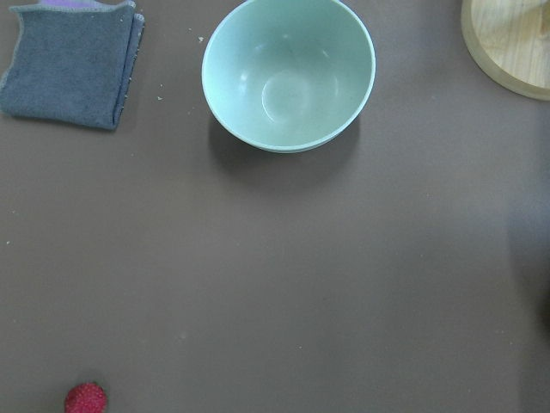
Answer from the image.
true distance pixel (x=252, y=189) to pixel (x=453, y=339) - 8.0 inches
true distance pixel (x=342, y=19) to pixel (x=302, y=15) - 1.4 inches
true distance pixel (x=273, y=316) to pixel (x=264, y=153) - 5.6 inches
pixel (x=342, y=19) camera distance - 12.4 inches
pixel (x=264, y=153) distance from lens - 14.0 inches
